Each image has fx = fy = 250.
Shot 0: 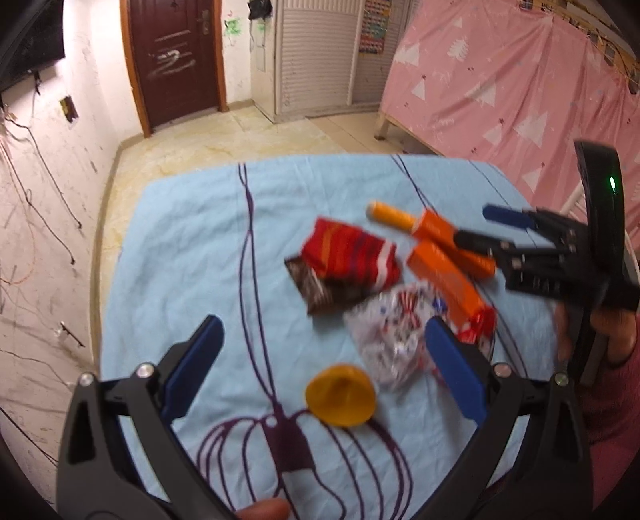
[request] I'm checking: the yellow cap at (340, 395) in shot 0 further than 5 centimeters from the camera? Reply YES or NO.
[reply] YES
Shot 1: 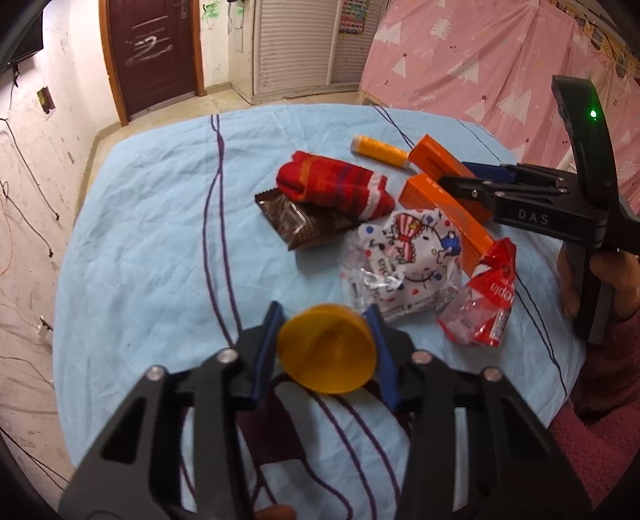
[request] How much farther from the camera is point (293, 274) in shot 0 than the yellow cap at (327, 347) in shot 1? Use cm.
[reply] 10.0 centimeters
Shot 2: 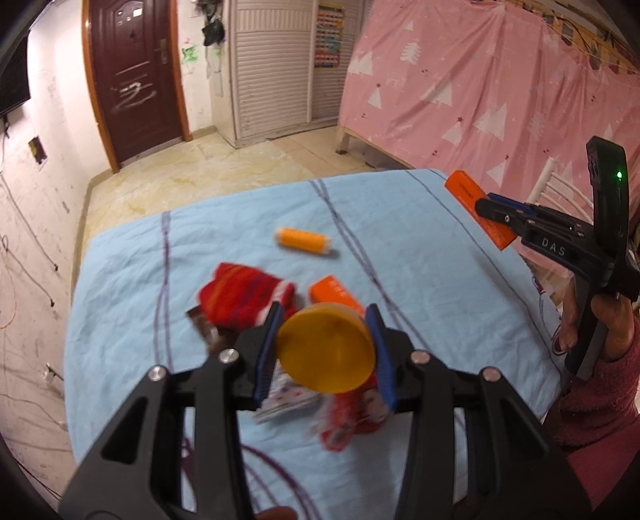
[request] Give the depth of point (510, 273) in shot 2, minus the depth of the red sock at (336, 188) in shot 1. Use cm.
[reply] 11.6 centimeters
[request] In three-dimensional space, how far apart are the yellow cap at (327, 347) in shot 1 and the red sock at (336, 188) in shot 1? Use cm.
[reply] around 8.7 centimeters
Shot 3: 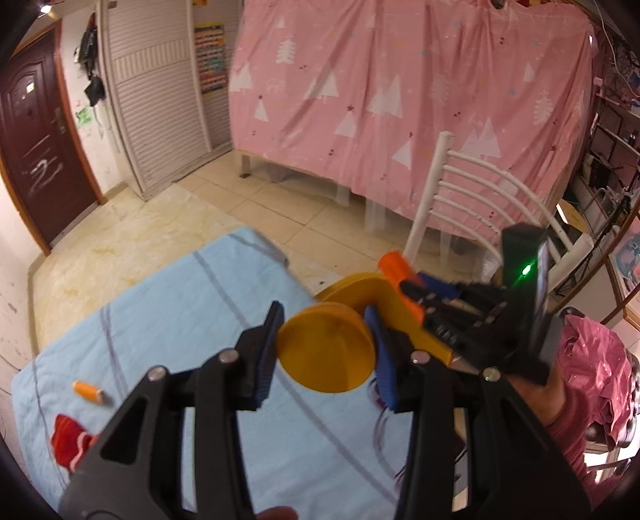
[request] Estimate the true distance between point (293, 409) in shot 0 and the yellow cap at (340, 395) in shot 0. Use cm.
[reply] around 4.0 centimeters
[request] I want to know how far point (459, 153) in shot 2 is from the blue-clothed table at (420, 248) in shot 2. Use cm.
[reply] around 125.5 centimeters
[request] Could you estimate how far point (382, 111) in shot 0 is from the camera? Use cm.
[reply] around 168.0 centimeters
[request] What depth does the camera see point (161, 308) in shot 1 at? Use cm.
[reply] around 11.5 centimeters
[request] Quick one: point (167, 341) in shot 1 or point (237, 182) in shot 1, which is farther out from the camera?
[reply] point (237, 182) in shot 1
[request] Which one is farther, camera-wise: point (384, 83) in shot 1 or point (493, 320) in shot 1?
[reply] point (384, 83) in shot 1
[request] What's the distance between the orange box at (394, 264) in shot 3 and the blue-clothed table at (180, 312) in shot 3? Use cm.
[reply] around 25.2 centimeters
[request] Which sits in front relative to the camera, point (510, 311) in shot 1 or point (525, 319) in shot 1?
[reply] point (510, 311) in shot 1
